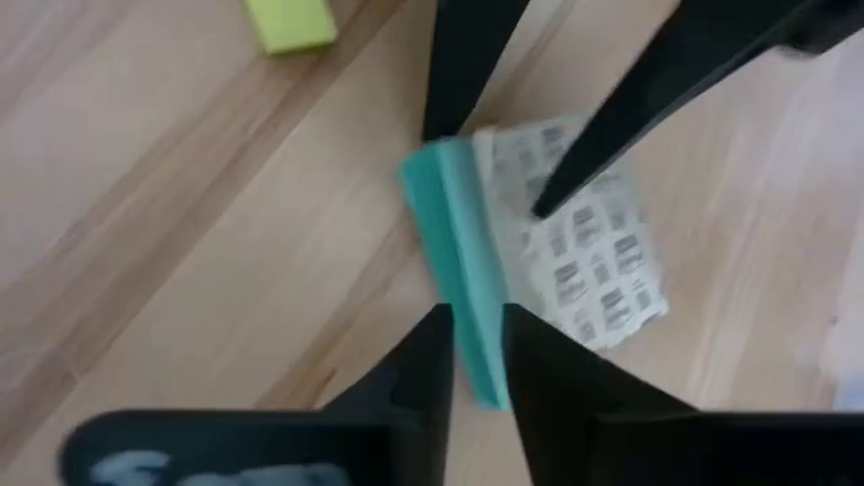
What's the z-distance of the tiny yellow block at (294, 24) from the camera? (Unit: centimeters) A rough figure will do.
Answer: 12 cm.
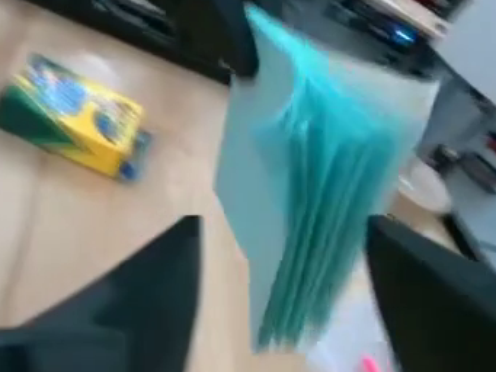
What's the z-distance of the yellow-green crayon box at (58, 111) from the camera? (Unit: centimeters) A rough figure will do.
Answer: 34 cm.
